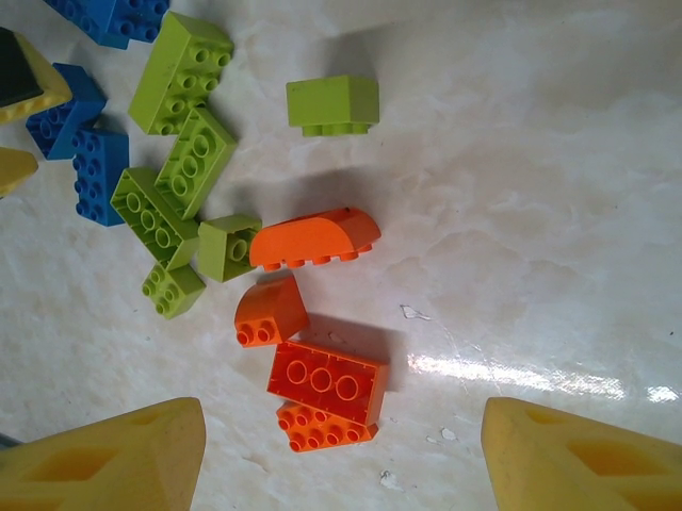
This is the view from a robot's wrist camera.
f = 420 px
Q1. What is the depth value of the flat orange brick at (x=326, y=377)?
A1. 23.5 centimeters

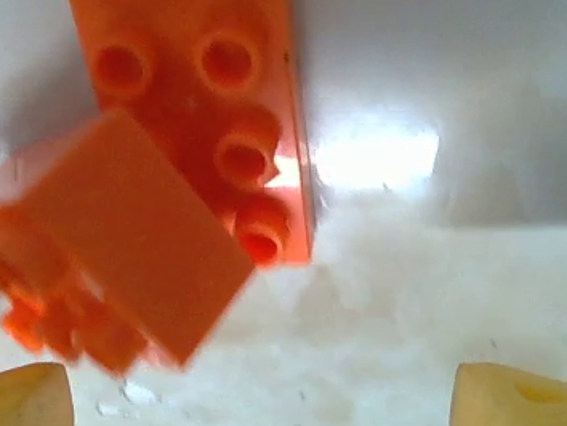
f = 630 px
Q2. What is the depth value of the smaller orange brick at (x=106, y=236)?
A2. 8.1 centimeters

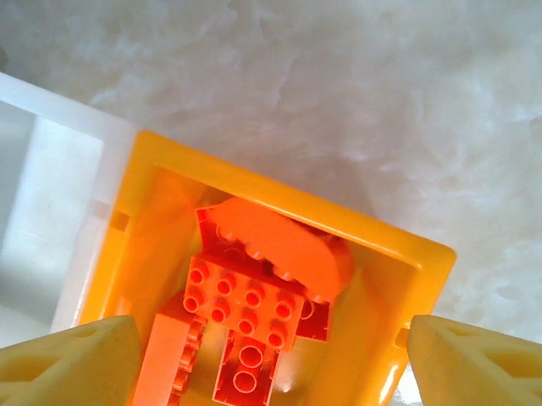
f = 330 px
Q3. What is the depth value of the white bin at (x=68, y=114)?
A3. 12.3 centimeters

